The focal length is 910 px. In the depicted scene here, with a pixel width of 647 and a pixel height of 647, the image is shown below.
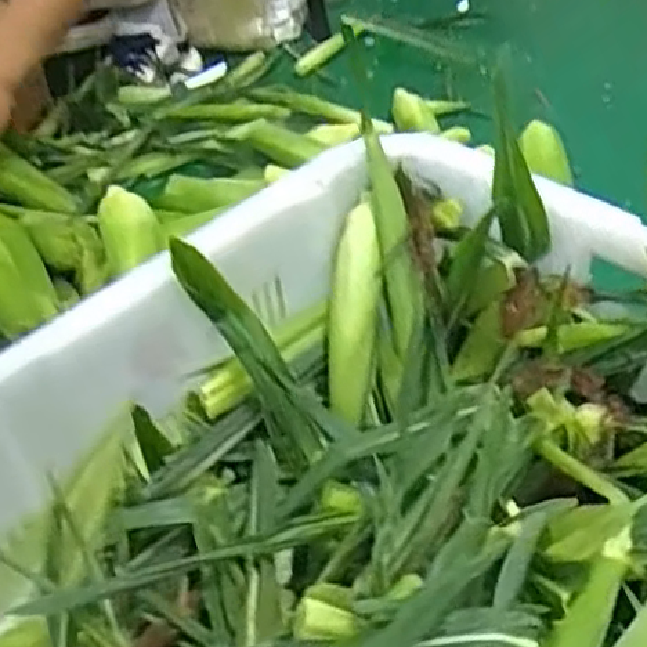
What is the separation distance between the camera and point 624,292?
2.022 ft

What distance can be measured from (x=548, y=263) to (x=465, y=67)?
0.971 metres

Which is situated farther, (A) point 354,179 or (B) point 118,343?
(A) point 354,179

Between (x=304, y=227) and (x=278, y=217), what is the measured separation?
0.024 m

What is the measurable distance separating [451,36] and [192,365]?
3.666 ft

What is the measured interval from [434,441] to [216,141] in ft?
2.750

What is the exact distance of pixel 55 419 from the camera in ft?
1.761

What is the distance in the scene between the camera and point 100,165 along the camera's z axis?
125.4cm

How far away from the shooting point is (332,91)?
1542 millimetres

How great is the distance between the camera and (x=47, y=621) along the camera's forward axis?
0.489m

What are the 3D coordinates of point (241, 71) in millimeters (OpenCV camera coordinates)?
(-135, -414, 1489)

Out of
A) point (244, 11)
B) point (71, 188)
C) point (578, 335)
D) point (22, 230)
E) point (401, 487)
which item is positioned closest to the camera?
point (401, 487)

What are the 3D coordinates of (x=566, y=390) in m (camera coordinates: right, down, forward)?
(0.155, 0.043, 0.577)

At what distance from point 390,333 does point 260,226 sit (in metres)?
0.116

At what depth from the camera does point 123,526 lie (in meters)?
0.559

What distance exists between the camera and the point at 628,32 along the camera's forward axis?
1559mm

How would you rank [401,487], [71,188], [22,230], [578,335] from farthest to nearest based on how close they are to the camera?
[71,188] → [22,230] → [578,335] → [401,487]

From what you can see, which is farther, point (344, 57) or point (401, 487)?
point (344, 57)

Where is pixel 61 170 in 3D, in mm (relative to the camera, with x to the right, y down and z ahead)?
(-357, -208, 1241)

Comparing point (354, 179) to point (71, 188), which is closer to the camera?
point (354, 179)

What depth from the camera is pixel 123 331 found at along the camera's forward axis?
0.543m

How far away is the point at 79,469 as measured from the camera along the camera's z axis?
0.562 metres

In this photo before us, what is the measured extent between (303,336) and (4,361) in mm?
218
